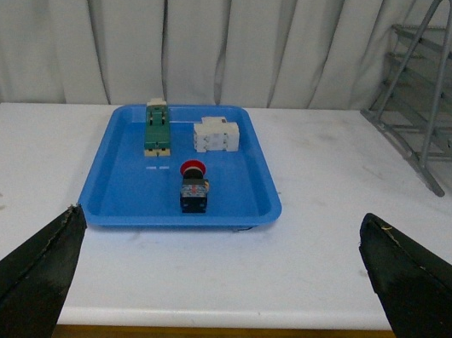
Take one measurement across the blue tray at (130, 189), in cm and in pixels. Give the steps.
Actual size: about 26.5 cm
Edge pixels: (92, 165), (267, 167)
Size in the image = sqrt((267 - 92)^2 + (167 - 165)^2) = 175 px
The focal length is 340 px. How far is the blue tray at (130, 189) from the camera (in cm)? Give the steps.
Depth = focal length * actual size / size in the image = 340 * 26.5 / 175 = 51.5 cm
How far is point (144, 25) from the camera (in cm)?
64.4
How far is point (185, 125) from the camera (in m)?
0.689
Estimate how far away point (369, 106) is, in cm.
75.0
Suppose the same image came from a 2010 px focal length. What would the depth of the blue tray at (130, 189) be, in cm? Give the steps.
Depth = focal length * actual size / size in the image = 2010 * 26.5 / 175 = 304.4 cm
